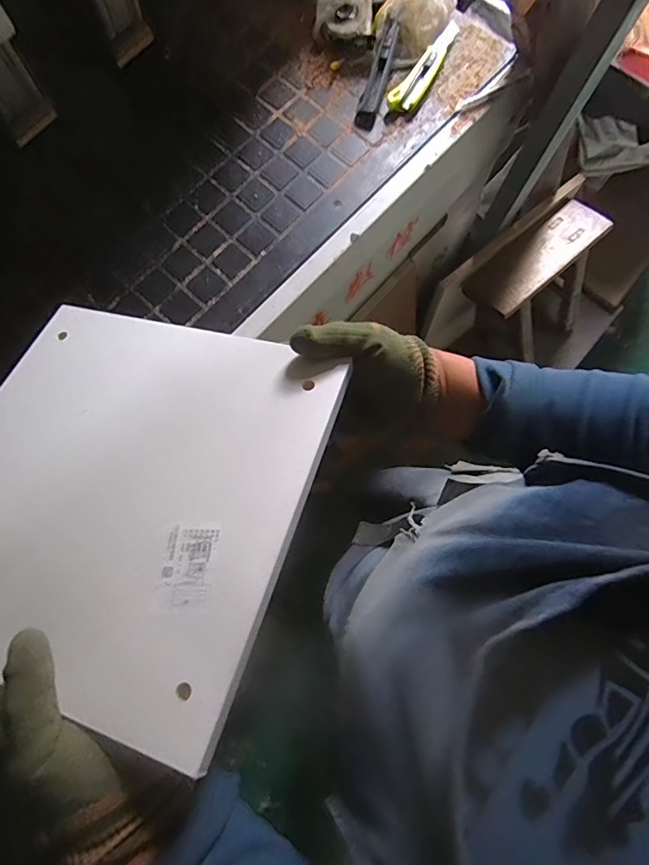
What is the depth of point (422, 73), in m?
0.701
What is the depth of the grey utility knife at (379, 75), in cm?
70.1
